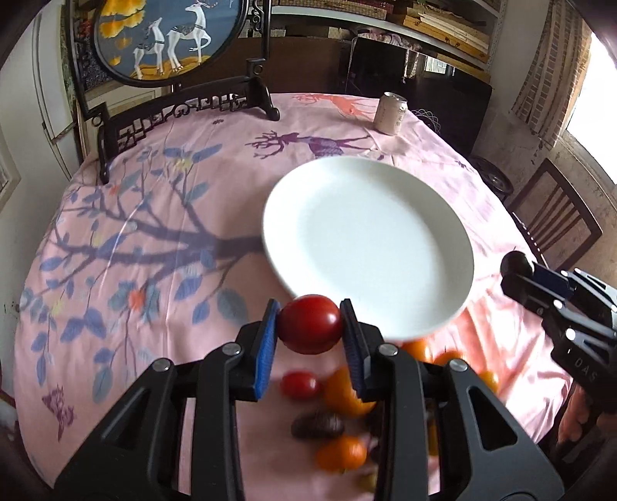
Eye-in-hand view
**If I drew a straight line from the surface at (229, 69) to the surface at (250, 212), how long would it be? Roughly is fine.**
1010 millimetres

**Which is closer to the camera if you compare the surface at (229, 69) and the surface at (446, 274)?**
the surface at (446, 274)

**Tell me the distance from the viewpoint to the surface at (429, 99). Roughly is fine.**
1629 millimetres

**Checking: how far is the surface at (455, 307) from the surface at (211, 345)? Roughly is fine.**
240 millimetres

